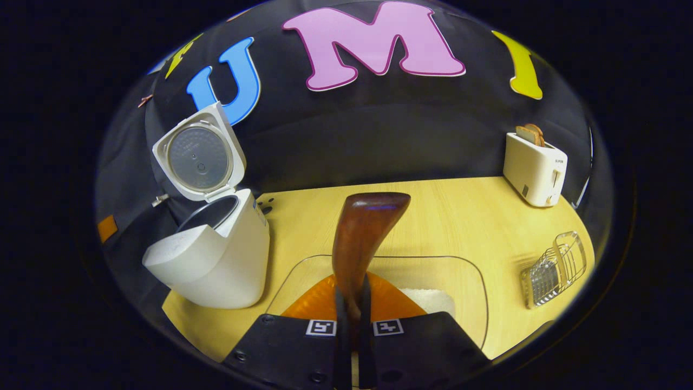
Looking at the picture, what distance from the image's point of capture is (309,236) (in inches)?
16.13

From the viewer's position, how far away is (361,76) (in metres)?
0.278

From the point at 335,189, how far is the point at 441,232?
382 millimetres

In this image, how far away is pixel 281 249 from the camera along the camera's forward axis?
38.9 cm

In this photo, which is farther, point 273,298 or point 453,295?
point 273,298

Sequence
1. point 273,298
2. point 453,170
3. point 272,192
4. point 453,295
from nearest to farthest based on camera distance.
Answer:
point 453,295 → point 273,298 → point 453,170 → point 272,192

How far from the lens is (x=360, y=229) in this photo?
0.083m

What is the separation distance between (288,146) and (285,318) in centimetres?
47.7

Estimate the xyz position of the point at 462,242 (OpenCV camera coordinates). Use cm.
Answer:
(22.1, 9.3, 27.3)

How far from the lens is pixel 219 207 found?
0.997 ft

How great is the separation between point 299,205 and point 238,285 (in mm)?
391

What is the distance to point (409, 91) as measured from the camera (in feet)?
0.954

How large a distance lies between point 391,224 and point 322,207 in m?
0.436

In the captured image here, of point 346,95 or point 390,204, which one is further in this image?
point 346,95

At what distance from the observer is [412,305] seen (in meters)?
0.081

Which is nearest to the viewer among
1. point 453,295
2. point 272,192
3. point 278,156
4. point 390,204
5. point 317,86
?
point 390,204

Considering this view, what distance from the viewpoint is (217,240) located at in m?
0.169

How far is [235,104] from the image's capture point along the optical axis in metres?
0.327

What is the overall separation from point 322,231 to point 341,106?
1.114 feet

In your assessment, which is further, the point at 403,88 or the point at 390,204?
the point at 403,88

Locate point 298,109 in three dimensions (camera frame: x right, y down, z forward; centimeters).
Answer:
(-11.8, -25.0, 35.3)

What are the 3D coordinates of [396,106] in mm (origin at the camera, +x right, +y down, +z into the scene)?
(111, -241, 328)

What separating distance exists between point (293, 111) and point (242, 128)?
6.92 inches
